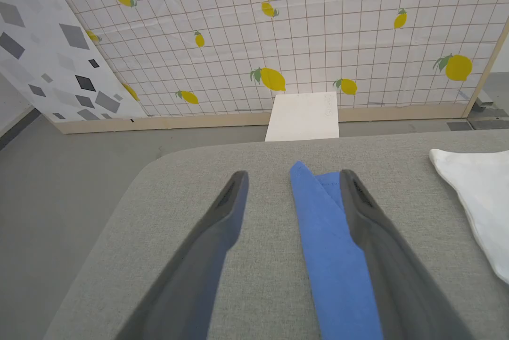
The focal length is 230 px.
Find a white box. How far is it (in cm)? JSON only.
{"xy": [305, 115], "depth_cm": 75.6}
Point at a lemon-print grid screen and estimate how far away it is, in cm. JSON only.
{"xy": [291, 47], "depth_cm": 71.8}
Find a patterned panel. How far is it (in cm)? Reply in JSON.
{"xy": [41, 56], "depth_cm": 80.8}
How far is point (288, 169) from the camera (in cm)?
32.3
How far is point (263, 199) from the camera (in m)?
0.291
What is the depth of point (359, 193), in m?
0.097
